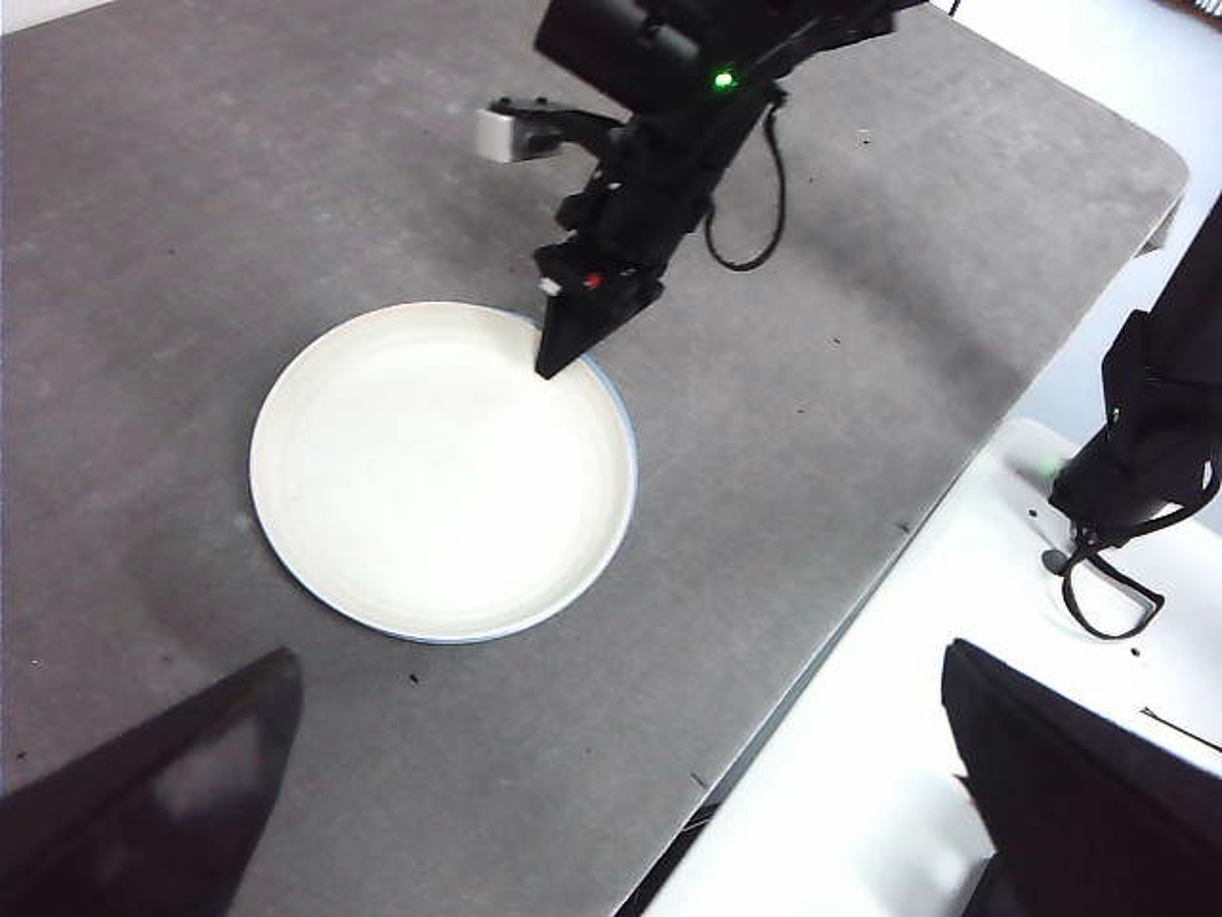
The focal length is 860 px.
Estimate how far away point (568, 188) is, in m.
0.699
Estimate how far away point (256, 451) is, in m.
0.497
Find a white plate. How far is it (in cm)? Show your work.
Location: (443, 491)
Edges: (284, 372), (600, 571)
Size in pixels = sqrt((600 - 284)**2 + (571 - 372)**2) = 373 px
Actual size ~ 22.7 cm
Depth = focal length * actual size / size in pixels = 860 * 22.7 / 373 = 52.3 cm
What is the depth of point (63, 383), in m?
0.523
